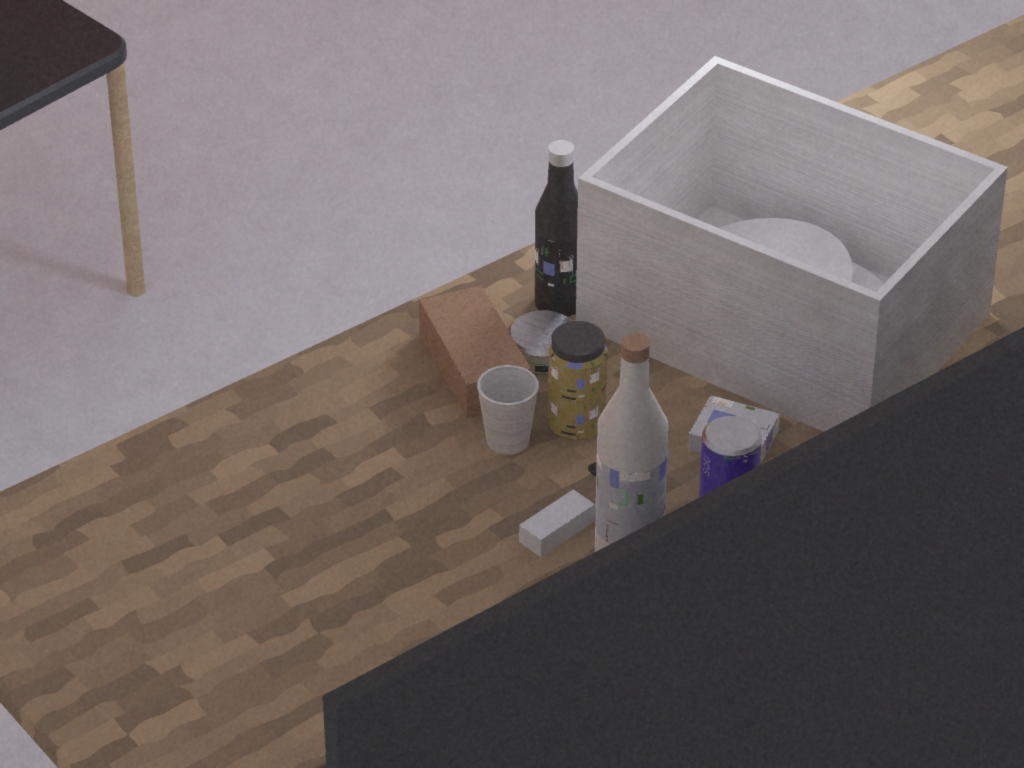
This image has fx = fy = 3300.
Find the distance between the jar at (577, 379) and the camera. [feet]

The range from the camera to the jar at (577, 379) is 12.2 ft.

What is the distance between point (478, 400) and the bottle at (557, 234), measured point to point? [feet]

Measured point to point, point (478, 400) and the bottle at (557, 234) are 0.7 ft apart.

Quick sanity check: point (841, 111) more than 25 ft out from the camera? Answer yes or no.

No.

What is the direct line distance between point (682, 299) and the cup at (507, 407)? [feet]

The real-world distance between point (682, 299) and the cup at (507, 407) is approximately 0.9 ft.

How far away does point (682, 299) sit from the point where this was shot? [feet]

As far as I can tell, point (682, 299) is 12.6 ft from the camera.

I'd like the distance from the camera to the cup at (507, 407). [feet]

The depth of the cup at (507, 407) is 12.2 ft.

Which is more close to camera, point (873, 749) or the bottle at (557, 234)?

Comparing point (873, 749) with the bottle at (557, 234), the nearer to the camera is point (873, 749).

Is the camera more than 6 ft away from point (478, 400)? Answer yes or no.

Yes.

